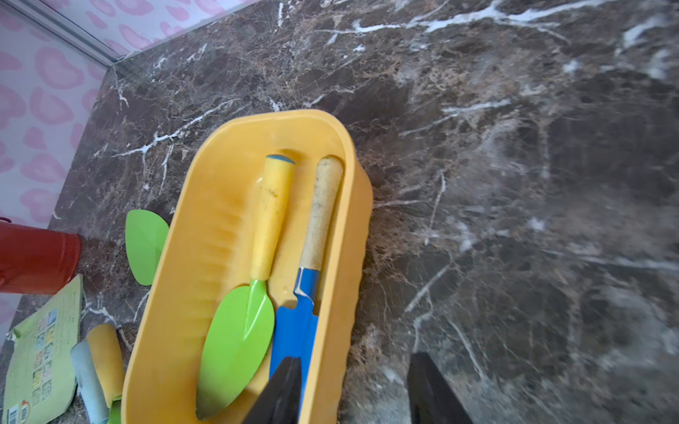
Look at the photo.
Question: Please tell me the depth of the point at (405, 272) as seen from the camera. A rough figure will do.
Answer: Approximately 8 in.

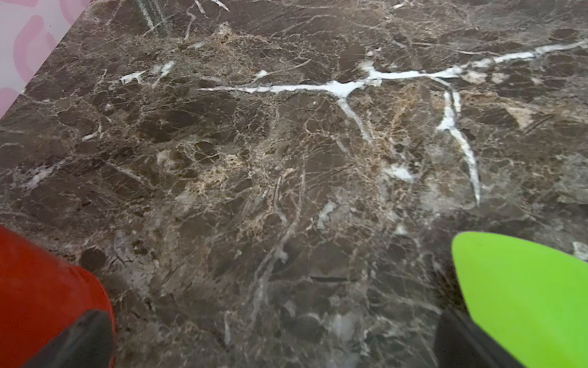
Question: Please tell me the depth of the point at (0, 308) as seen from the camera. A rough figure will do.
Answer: Approximately 4 in.

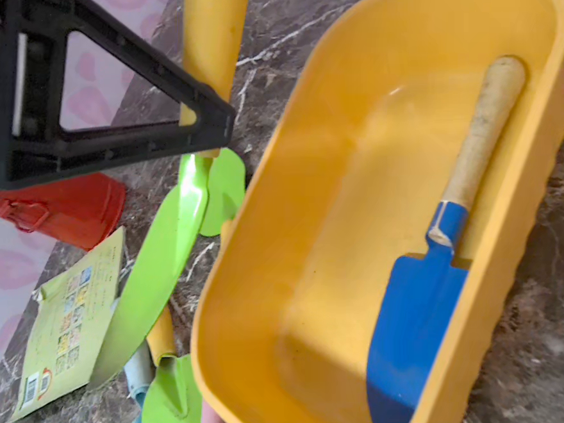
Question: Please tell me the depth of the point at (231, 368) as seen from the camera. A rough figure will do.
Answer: Approximately 10 in.

